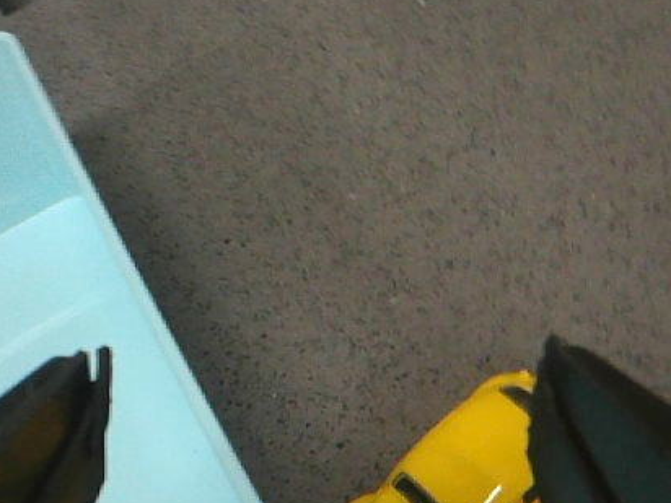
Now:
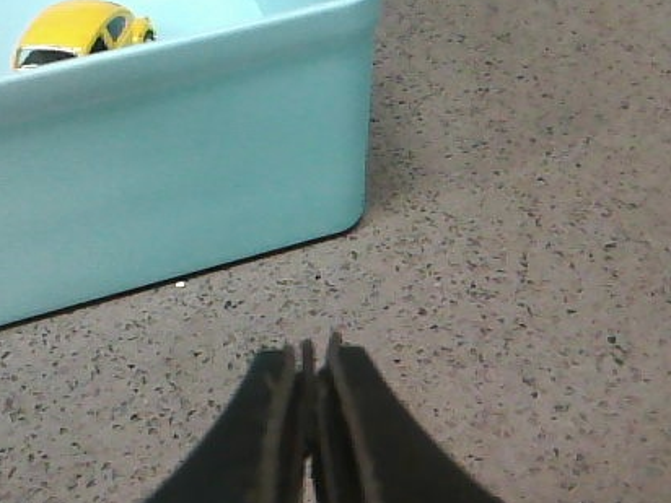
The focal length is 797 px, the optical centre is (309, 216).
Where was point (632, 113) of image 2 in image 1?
out of view
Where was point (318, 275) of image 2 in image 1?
out of view
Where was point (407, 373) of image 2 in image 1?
out of view
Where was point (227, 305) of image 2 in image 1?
out of view
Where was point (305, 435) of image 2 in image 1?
on the gripper
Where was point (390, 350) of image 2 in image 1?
out of view
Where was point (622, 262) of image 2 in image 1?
out of view
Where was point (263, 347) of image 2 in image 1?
out of view
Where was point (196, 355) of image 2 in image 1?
out of view
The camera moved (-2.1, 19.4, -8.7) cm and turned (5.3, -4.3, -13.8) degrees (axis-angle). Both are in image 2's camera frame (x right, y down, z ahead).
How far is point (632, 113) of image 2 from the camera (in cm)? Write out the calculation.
Match in image 1: out of view, so can't triangulate
Estimated depth ≈ 33.7 cm
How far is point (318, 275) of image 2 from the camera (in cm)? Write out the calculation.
Match in image 1: out of view, so can't triangulate
Estimated depth ≈ 29.0 cm
